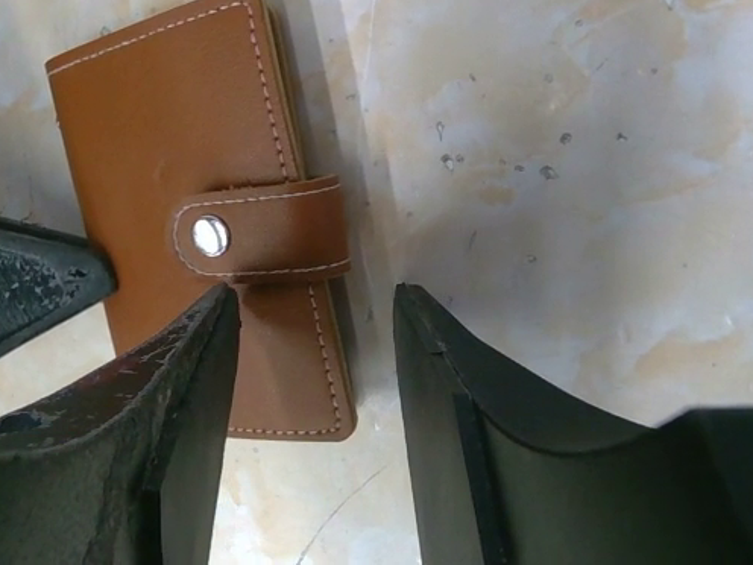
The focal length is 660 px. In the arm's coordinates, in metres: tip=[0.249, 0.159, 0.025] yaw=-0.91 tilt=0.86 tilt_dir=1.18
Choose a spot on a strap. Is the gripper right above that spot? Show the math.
Strap: at (278, 228)
Going straight down, the gripper lands at: (322, 293)
Error right in the picture ≈ -0.008 m
Error up in the picture ≈ 0.015 m
Picture right, in the arm's axes = (cos(yaw), sin(yaw)) = (cos(-0.91), sin(-0.91)) = (0.614, -0.790)
Picture up, in the arm's axes = (-sin(yaw), cos(yaw)) = (0.790, 0.614)
Move = error right * picture right + error up * picture up = -0.008 * (0.614, -0.790) + 0.015 * (0.790, 0.614) = (0.007, 0.016) m
Target = tip + move = (0.249, 0.159) + (0.007, 0.016) = (0.256, 0.175) m
Length of the move = sqrt(0.007^2 + 0.016^2) = 0.017 m
Lined up (within 0.02 m)? 0.017 < 0.02, so yes
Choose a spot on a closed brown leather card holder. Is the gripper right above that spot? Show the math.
Closed brown leather card holder: at (169, 125)
Going straight down, the gripper lands at: (322, 293)
Error right in the picture ≈ -0.042 m
Error up in the picture ≈ 0.038 m
Picture right, in the arm's axes = (cos(yaw), sin(yaw)) = (cos(-0.91), sin(-0.91)) = (0.614, -0.790)
Picture up, in the arm's axes = (-sin(yaw), cos(yaw)) = (0.790, 0.614)
Move = error right * picture right + error up * picture up = -0.042 * (0.614, -0.790) + 0.038 * (0.790, 0.614) = (0.004, 0.057) m
Target = tip + move = (0.249, 0.159) + (0.004, 0.057) = (0.253, 0.216) m
Length of the move = sqrt(0.004^2 + 0.057^2) = 0.057 m
Lined up (within 0.02 m)? 0.057 >= 0.02, so no
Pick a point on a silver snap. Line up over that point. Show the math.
Silver snap: at (210, 237)
Going straight down, the gripper lands at: (322, 293)
Error right in the picture ≈ -0.026 m
Error up in the picture ≈ 0.012 m
Picture right, in the arm's axes = (cos(yaw), sin(yaw)) = (cos(-0.91), sin(-0.91)) = (0.614, -0.790)
Picture up, in the arm's axes = (-sin(yaw), cos(yaw)) = (0.790, 0.614)
Move = error right * picture right + error up * picture up = -0.026 * (0.614, -0.790) + 0.012 * (0.790, 0.614) = (-0.006, 0.028) m
Target = tip + move = (0.249, 0.159) + (-0.006, 0.028) = (0.243, 0.187) m
Length of the move = sqrt((-0.006)^2 + 0.028^2) = 0.029 m
Lined up before the move (within 0.02 m)? 0.029 >= 0.02, so no
